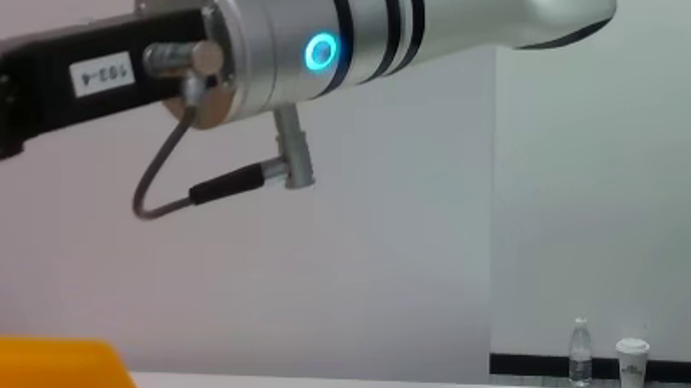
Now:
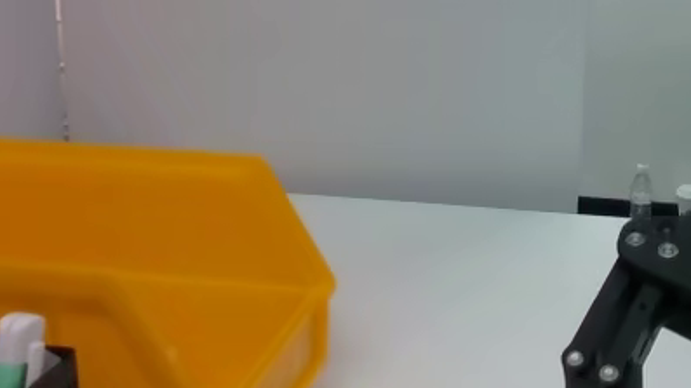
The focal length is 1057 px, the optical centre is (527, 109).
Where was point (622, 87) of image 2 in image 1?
[555, 239]
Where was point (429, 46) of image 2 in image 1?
[327, 207]
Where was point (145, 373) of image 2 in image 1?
out of view
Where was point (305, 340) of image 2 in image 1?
out of view
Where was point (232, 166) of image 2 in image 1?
[73, 353]
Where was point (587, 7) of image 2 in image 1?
[492, 163]
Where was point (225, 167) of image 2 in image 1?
[65, 355]
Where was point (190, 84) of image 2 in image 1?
[68, 255]
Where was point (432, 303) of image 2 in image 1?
out of view
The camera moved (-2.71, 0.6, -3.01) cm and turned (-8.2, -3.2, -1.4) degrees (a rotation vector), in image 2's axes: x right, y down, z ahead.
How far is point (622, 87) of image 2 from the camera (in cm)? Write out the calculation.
Match in image 1: (555, 239)
Lens distortion: small
Corrected for the turn = (555, 239) rotated by (8.2, 3.2, 1.4) degrees = (613, 89)
Disparity in x = 613 − 622 = -9 px, too small to triangulate
Depth ≈ 279.8 cm
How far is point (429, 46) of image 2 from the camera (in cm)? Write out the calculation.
Match in image 1: (327, 207)
Lens distortion: small
Corrected for the turn = (327, 207) rotated by (8.2, 3.2, 1.4) degrees = (388, 51)
Disparity in x = 388 − 429 = -41 px
Pixels from centre = 388 − 527 = -139 px
Depth = (focal length × move right − pixels from centre × move ahead) ÷ disparity = (1057 × (-2.71) − (-139) × (-3.01)) ÷ (-41) = (-2864.47 − 418.39) ÷ (-41) = -3282.86 ÷ (-41) = 80.1 cm
